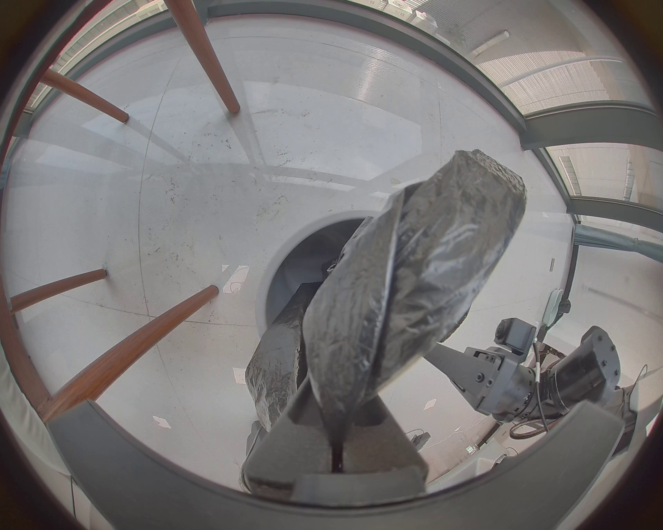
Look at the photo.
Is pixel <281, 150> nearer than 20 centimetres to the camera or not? no
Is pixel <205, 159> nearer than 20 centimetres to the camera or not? no
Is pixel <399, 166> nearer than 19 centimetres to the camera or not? no
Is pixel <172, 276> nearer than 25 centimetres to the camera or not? no
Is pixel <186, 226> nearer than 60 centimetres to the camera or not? yes
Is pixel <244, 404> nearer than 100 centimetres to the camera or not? yes
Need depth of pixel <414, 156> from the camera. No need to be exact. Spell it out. forty-five centimetres
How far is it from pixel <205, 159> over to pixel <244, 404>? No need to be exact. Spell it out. seventy centimetres
